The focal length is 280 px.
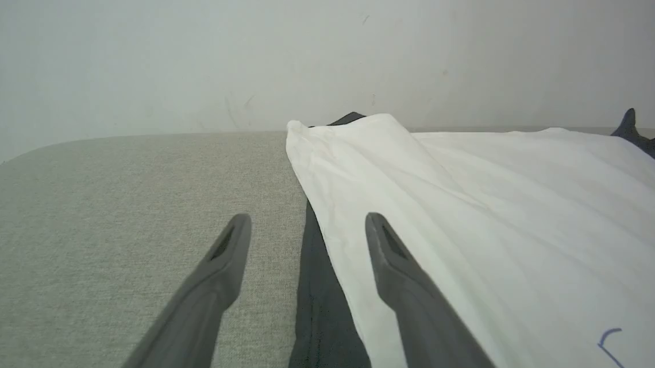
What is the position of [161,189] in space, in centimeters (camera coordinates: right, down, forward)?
(-14.8, 0.5, 24.7)

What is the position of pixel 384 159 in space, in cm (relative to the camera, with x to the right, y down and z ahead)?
(5.3, -2.3, 27.0)

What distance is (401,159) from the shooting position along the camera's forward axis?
26.6 centimetres

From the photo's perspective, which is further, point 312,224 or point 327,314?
point 312,224

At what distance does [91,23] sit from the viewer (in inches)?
16.17

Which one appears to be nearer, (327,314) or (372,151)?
(327,314)

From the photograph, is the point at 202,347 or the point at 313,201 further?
the point at 313,201

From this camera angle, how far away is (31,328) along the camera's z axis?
141 millimetres

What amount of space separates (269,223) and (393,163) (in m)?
0.13

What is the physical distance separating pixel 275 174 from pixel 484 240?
176 mm

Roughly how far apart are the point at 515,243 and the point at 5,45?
2.399 feet

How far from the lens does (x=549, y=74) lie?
0.53 m

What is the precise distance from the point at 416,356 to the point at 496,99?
0.60m

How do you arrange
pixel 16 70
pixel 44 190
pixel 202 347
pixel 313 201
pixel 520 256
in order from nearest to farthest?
pixel 202 347 < pixel 520 256 < pixel 313 201 < pixel 44 190 < pixel 16 70

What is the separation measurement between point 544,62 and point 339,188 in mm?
526

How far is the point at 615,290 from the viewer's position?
0.519 ft

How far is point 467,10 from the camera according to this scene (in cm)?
45.4

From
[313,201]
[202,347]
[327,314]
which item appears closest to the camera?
[202,347]

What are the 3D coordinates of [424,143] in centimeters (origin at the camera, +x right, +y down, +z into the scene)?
(10.7, -4.4, 31.6)

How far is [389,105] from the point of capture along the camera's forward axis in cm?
53.5

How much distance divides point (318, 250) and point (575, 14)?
0.61 metres

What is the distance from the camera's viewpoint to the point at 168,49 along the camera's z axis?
1.460 feet

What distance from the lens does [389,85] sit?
0.51 meters
